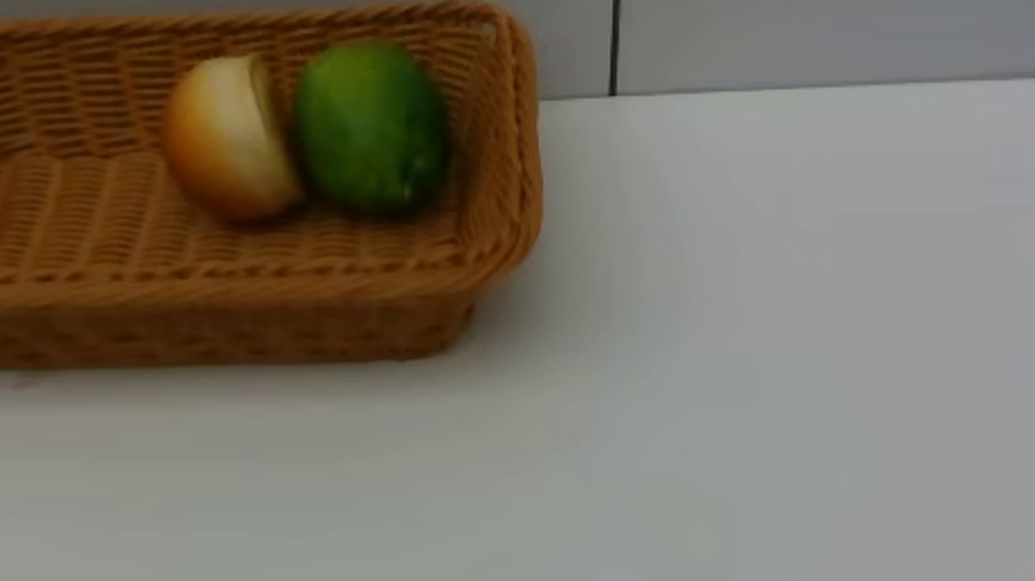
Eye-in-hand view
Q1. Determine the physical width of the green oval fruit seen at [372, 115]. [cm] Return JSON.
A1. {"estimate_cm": 6.2}

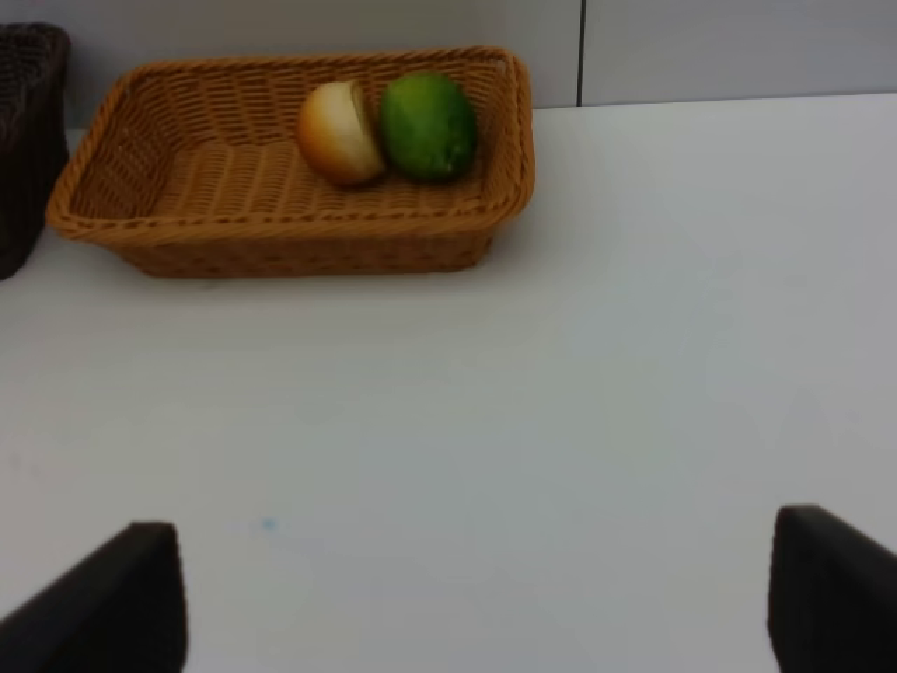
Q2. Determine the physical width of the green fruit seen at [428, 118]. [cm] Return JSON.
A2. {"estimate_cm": 6.0}

